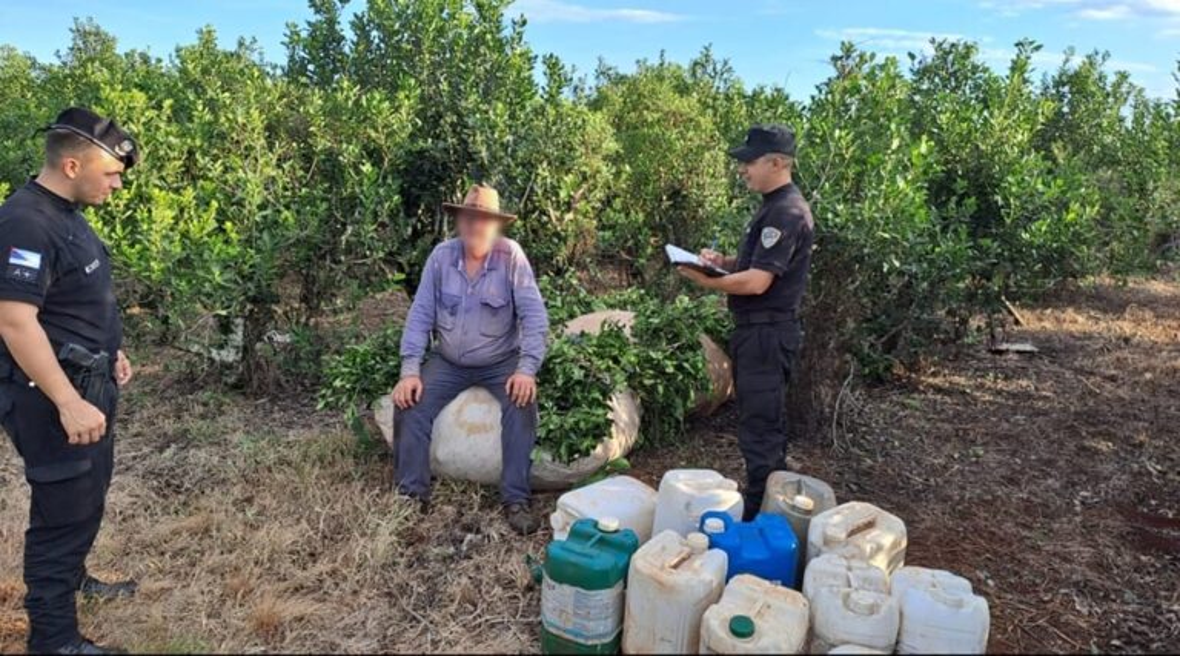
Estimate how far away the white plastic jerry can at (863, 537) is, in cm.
321.7
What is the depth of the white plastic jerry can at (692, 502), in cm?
345.7
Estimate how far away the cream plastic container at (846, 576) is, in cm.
285.5
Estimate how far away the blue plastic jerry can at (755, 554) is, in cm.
309.8
